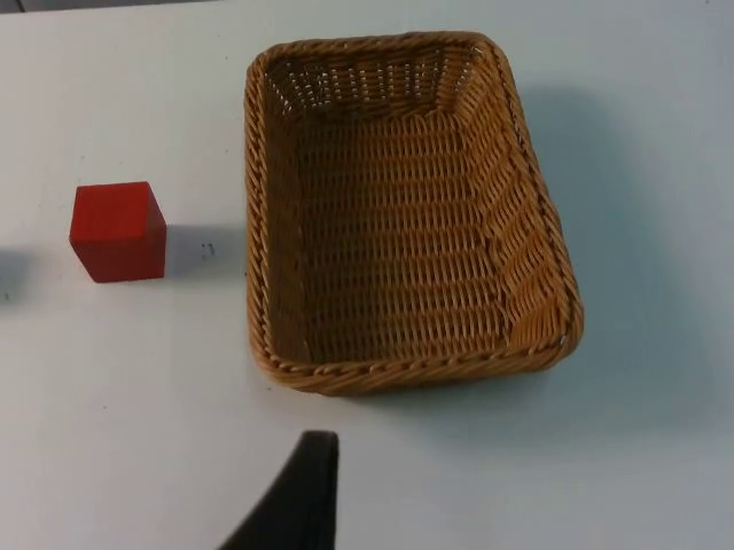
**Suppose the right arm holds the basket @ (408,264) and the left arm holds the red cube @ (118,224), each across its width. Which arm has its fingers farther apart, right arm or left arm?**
right arm

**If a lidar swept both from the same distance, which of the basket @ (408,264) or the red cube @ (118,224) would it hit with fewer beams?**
the red cube

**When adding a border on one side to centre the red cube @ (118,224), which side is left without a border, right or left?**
right

